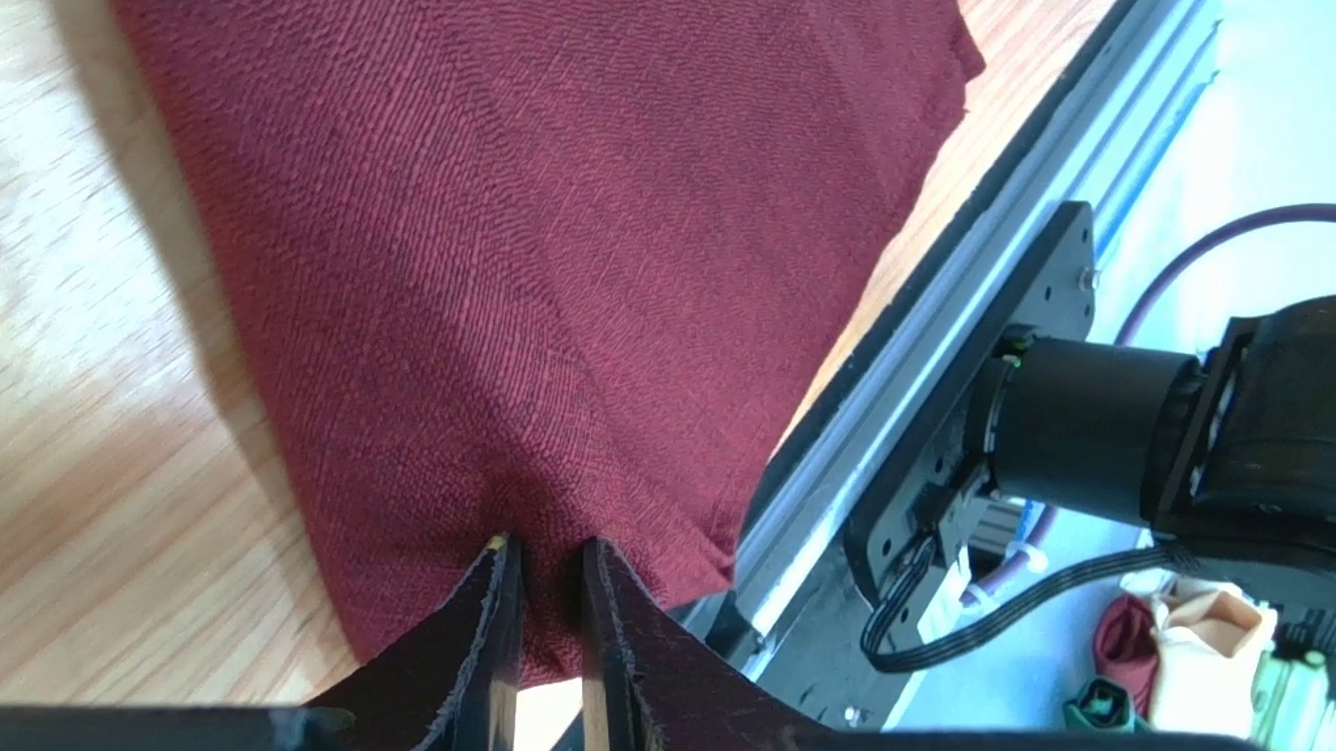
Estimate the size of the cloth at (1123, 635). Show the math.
Actual span ≈ 6.1 cm
Edge pixels: (1119, 598), (1130, 696)
Span in the image = √((1130 - 1119)² + (696 - 598)²) = 99 px
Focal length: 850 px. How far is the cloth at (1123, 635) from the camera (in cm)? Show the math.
Distance = focal length · actual span / span in the image = 850 · 6.1 / 99 = 52.4 cm
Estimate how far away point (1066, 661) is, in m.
0.51
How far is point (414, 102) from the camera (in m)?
0.13
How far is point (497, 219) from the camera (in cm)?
14.7
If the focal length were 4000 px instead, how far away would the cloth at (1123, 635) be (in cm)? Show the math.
Distance = focal length · actual span / span in the image = 4000 · 6.1 / 99 = 246.5 cm
